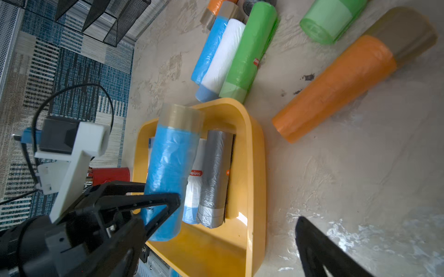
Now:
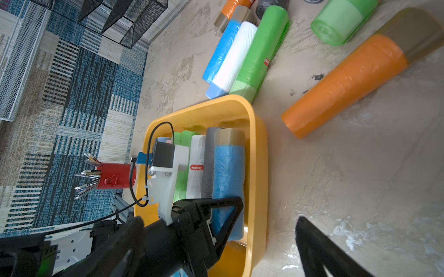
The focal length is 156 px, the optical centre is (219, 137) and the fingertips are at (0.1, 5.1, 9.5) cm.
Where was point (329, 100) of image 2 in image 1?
[319, 103]
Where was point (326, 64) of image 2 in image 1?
[317, 63]
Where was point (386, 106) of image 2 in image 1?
[376, 108]
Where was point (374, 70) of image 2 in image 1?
[363, 72]
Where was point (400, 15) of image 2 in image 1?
[389, 15]
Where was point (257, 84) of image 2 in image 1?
[248, 84]
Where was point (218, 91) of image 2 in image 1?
[208, 93]
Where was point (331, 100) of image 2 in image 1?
[321, 103]
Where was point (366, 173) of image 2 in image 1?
[357, 176]
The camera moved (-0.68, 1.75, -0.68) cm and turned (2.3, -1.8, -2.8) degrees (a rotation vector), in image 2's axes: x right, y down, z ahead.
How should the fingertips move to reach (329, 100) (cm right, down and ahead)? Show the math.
Match in image 1: (319, 103)
Lens distortion: small
Corrected for the turn = (319, 103) rotated by (-2.3, 1.8, 2.8) degrees = (327, 114)
Disparity in y = 114 − 100 = 14 px
Pixels from centre = 114 − 137 = -23 px
Depth = (focal length × move down − pixels from centre × move ahead) / disparity = (156 × 1.75 − (-23) × (-0.68)) / 14 = (273 − 15.64) / 14 = 257.36 / 14 = 18.4 cm
Right of the camera ≈ 13.1 cm
Down from the camera ≈ -4.1 cm
Offset = (right, down, depth) − fingertips = (13.1, -4.1, 18.4) − (0.1, 5.1, 9.5) = (13.0, -9.2, 8.9) cm
Would closing now pinch that exact spot? no
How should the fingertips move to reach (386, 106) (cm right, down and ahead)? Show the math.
Match in image 1: (376, 108)
Lens distortion: small
Corrected for the turn = (376, 108) rotated by (-2.3, 1.8, 2.8) degrees = (386, 122)
Disparity in y = 122 − 106 = 16 px
Pixels from centre = 122 − 137 = -15 px
Depth = (focal length × move down − pixels from centre × move ahead) / disparity = (156 × 1.75 − (-15) × (-0.68)) / 16 = (273 − 10.2) / 16 = 262.8 / 16 = 16.4 cm
Right of the camera ≈ 17.7 cm
Down from the camera ≈ -3.1 cm
Offset = (right, down, depth) − fingertips = (17.7, -3.1, 16.4) − (0.1, 5.1, 9.5) = (17.6, -8.2, 6.9) cm
Would closing now pinch that exact spot? no
